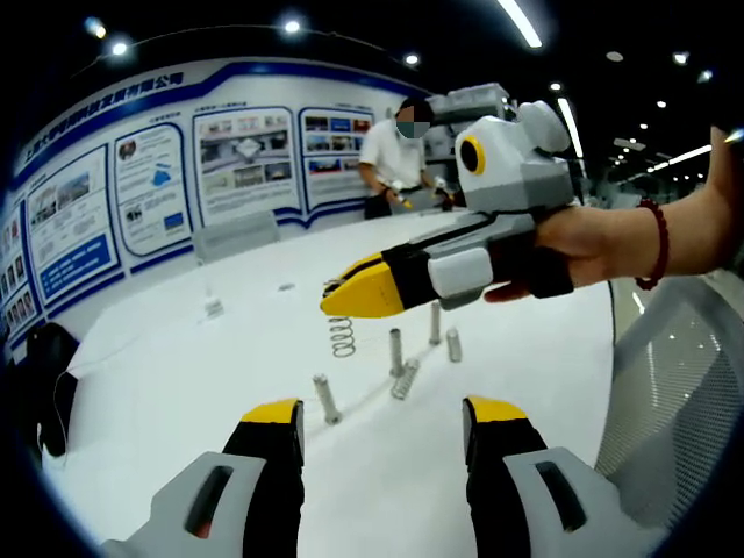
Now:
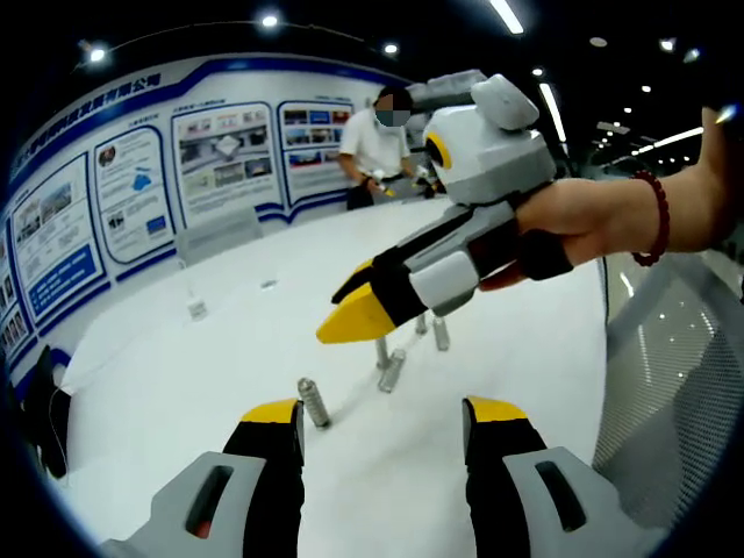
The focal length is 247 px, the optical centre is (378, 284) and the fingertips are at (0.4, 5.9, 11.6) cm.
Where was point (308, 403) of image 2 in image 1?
[319, 399]
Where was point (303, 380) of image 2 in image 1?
[318, 374]
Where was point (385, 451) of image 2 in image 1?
[393, 454]
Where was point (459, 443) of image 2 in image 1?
[460, 443]
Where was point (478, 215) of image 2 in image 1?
[501, 221]
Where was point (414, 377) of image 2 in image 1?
[426, 385]
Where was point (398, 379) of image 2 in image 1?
[410, 387]
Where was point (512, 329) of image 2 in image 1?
[522, 342]
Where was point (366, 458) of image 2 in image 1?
[375, 459]
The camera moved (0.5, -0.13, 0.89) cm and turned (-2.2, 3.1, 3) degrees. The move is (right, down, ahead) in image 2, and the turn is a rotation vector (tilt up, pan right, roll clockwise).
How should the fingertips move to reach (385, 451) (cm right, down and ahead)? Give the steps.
Same point in image 1: (393, 454)
Lens distortion: too large to triangulate
Depth ≈ 16.6 cm
Right of the camera ≈ 0.6 cm
Down from the camera ≈ 13.4 cm
From the fingertips = (right, down, depth) − fingertips = (0.6, 13.4, 16.6) − (0.4, 5.9, 11.6) = (0.2, 7.5, 5.0) cm
Between the fingers? no
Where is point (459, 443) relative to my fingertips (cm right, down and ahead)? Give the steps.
Same point in image 1: (460, 443)
Lens distortion: too large to triangulate
Depth ≈ 16.3 cm
Right of the camera ≈ 6.6 cm
Down from the camera ≈ 12.9 cm
From the fingertips = (right, down, depth) − fingertips = (6.6, 12.9, 16.3) − (0.4, 5.9, 11.6) = (6.2, 7.0, 4.7) cm
Between the fingers? no
